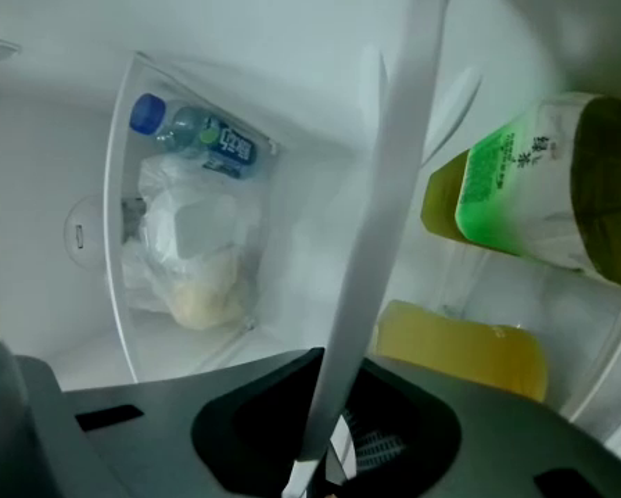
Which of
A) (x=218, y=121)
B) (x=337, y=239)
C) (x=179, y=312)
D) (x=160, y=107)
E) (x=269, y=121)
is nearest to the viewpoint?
(x=160, y=107)

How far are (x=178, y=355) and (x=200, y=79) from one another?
41.6 cm

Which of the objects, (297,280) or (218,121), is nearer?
(218,121)

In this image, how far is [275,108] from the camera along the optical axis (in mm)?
214

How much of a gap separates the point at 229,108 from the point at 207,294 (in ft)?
0.827

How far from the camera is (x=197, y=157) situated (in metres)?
0.225

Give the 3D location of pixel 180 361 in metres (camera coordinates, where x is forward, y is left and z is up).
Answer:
(0.324, 0.233, -0.198)

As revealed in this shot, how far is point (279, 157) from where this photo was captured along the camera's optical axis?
0.370 metres

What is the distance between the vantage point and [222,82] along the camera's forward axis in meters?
0.164

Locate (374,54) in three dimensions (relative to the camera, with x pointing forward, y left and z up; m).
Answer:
(0.099, -0.037, 0.123)

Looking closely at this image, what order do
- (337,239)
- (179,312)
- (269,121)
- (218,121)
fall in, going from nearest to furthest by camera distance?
(218,121), (269,121), (179,312), (337,239)

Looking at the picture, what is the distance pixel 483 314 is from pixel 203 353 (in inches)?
19.21

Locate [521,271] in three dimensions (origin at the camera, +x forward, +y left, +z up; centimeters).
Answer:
(22.6, -31.7, -3.7)

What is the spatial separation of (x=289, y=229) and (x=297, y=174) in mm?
102

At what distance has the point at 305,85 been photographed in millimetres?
156

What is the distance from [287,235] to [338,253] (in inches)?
4.03

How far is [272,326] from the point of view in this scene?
44.3 centimetres

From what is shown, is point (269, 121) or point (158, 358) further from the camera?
point (158, 358)

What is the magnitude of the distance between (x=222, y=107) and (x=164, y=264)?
0.201 meters

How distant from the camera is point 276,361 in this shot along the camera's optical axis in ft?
0.288

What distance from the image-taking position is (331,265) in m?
0.372

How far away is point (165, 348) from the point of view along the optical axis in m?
0.339

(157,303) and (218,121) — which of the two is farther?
(157,303)
